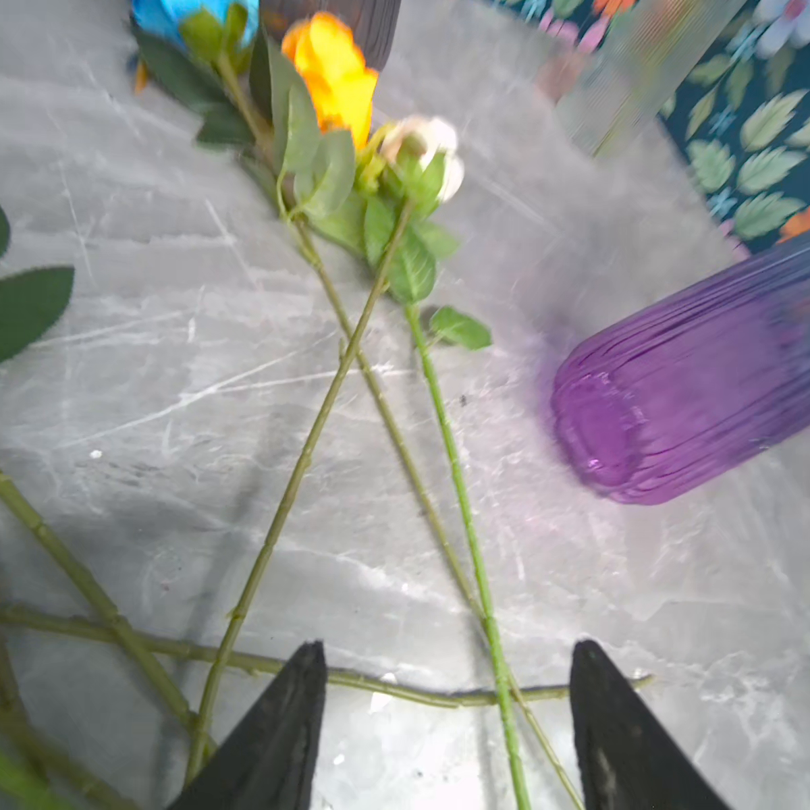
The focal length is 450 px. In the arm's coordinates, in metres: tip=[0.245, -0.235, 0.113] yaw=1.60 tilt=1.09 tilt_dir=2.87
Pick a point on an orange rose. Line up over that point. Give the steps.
Orange rose: at (318, 46)
Going straight down, the gripper lands at: (314, 687)
Gap right in the picture ≈ -0.055 m
Gap up in the picture ≈ 0.266 m
Picture right, in the arm's axes = (cos(yaw), sin(yaw)) = (cos(1.60), sin(1.60)) = (-0.029, 1.000)
Picture up, in the arm's axes = (-sin(yaw), cos(yaw)) = (-1.000, -0.029)
Move = gap right × picture right + gap up × picture up = -0.055 × (-0.029, 1.000) + 0.266 × (-1.000, -0.029) = (-0.264, -0.063) m
Target = tip + move = (0.245, -0.235) + (-0.264, -0.063) = (-0.019, -0.298) m
Distance to move = √((-0.264)² + (-0.063)²) = 0.271 m
Lined up already (within 0.02 m)? 0.271 ≥ 0.02, so no
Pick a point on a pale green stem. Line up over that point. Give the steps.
Pale green stem: at (413, 310)
Going straight down, the gripper lands at: (314, 687)
Gap right in the picture ≈ 0.024 m
Gap up in the picture ≈ 0.169 m
Picture right, in the arm's axes = (cos(yaw), sin(yaw)) = (cos(1.60), sin(1.60)) = (-0.029, 1.000)
Picture up, in the arm's axes = (-sin(yaw), cos(yaw)) = (-1.000, -0.029)
Move = gap right × picture right + gap up × picture up = 0.024 × (-0.029, 1.000) + 0.169 × (-1.000, -0.029) = (-0.170, 0.019) m
Target = tip + move = (0.245, -0.235) + (-0.170, 0.019) = (0.075, -0.216) m
Distance to move = √((-0.170)² + 0.019²) = 0.171 m
Lined up already (within 0.02 m)? 0.171 ≥ 0.02, so no
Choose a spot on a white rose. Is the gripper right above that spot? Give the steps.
White rose: at (431, 133)
Going straight down, the gripper lands at: (314, 687)
Gap right in the picture ≈ 0.014 m
Gap up in the picture ≈ 0.266 m
Picture right, in the arm's axes = (cos(yaw), sin(yaw)) = (cos(1.60), sin(1.60)) = (-0.029, 1.000)
Picture up, in the arm's axes = (-sin(yaw), cos(yaw)) = (-1.000, -0.029)
Move = gap right × picture right + gap up × picture up = 0.014 × (-0.029, 1.000) + 0.266 × (-1.000, -0.029) = (-0.266, 0.006) m
Target = tip + move = (0.245, -0.235) + (-0.266, 0.006) = (-0.021, -0.229) m
Distance to move = √((-0.266)² + 0.006²) = 0.266 m
Lined up (within 0.02 m)? 0.266 ≥ 0.02, so no
